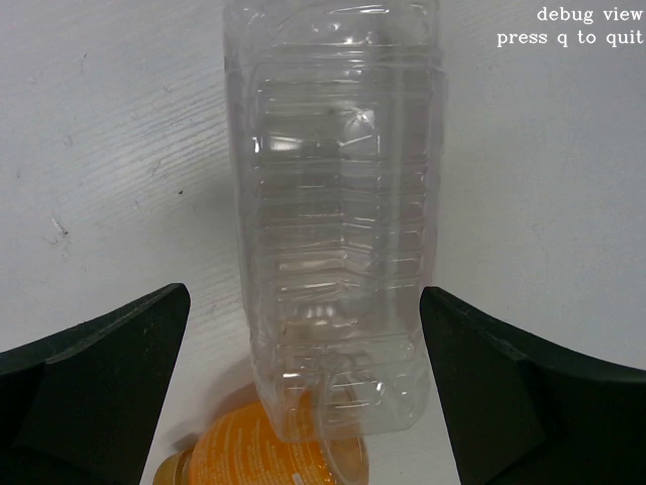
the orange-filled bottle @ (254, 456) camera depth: 7.4 in
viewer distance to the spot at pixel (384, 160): 8.3 in
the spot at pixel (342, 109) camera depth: 7.9 in
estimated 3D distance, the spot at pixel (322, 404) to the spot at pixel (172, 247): 4.4 in
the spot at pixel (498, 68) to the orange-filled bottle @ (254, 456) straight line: 9.1 in
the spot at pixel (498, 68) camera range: 8.0 in
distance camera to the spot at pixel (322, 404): 7.6 in
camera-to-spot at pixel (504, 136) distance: 8.5 in
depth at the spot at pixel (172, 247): 8.3 in
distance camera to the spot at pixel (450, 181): 8.6 in
